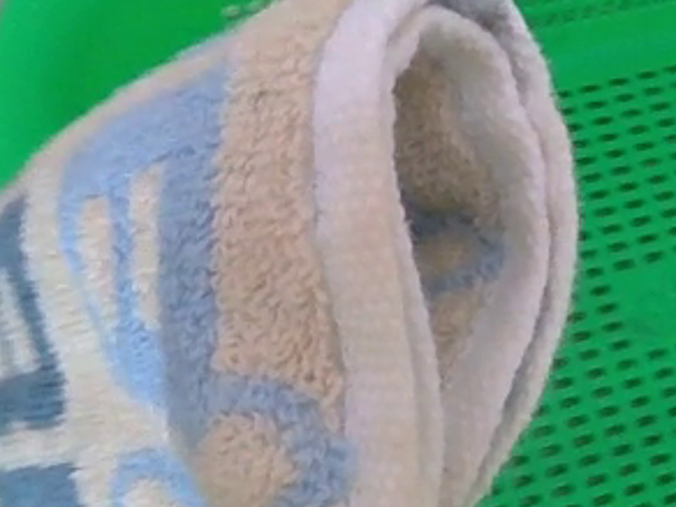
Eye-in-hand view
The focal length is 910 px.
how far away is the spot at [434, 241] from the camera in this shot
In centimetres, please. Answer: 9.5 cm
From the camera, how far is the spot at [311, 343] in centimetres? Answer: 7.5 cm
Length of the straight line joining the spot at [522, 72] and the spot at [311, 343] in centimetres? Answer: 3.7 cm
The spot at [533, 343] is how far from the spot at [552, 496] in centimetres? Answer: 22.2 cm
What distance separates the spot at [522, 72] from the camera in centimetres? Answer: 9.1 cm
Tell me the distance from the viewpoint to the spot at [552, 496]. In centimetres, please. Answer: 29.3 cm
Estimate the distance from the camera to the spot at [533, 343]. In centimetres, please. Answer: 8.9 cm
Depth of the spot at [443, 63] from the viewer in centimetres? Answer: 8.9 cm
